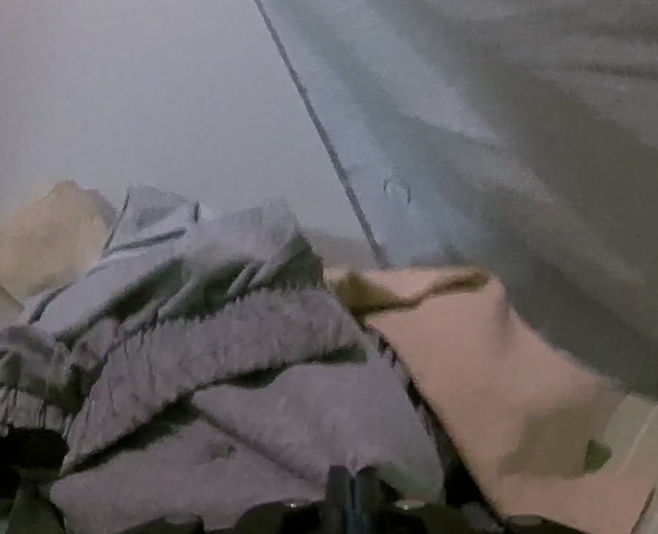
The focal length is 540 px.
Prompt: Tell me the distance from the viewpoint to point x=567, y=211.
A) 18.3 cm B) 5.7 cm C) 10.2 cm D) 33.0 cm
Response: D

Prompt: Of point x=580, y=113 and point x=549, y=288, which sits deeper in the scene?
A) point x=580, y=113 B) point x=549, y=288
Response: B

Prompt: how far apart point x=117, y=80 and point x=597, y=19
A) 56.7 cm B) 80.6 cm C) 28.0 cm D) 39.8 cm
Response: D

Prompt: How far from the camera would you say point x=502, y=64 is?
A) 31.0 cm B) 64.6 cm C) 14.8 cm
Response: A

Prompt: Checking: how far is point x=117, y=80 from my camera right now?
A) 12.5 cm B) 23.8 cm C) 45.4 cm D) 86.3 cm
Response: C

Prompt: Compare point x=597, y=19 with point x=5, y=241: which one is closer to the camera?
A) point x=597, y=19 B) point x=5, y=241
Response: A

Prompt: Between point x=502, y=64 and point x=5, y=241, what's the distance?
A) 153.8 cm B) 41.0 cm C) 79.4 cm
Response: B

